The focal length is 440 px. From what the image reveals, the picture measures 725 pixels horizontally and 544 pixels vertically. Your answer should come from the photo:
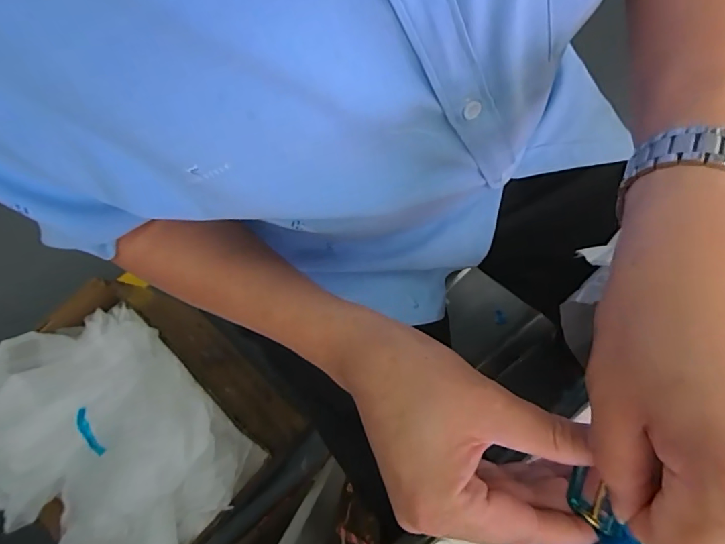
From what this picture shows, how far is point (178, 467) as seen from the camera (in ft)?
2.222

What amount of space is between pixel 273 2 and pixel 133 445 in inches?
27.04

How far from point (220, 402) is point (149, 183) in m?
0.551

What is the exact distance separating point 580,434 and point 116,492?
2.227 ft

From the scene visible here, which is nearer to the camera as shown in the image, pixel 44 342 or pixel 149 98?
pixel 149 98

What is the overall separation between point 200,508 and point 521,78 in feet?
2.319

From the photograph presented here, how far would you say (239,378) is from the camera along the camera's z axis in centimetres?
86.3

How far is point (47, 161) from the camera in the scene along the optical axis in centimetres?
21.7

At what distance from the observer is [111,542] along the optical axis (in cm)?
65.1

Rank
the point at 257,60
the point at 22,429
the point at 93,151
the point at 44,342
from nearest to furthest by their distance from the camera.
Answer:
the point at 257,60 → the point at 93,151 → the point at 22,429 → the point at 44,342

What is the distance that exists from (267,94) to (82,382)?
2.126 ft

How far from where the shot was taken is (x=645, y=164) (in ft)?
0.617

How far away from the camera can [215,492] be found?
68.0 cm

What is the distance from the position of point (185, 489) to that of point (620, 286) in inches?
27.35

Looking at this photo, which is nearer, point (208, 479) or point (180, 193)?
point (180, 193)

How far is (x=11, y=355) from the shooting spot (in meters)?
0.681

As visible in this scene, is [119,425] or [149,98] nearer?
[149,98]

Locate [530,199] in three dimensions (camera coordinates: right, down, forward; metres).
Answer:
(0.173, -0.074, 0.451)

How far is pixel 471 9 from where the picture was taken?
0.657ft

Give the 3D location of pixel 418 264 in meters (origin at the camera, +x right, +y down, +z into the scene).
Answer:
(0.054, -0.007, 0.424)

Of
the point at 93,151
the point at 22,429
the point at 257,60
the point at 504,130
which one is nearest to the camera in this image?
the point at 257,60

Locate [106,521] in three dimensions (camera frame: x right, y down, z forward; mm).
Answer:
(-368, 361, 647)

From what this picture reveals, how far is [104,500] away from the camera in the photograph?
0.641 m
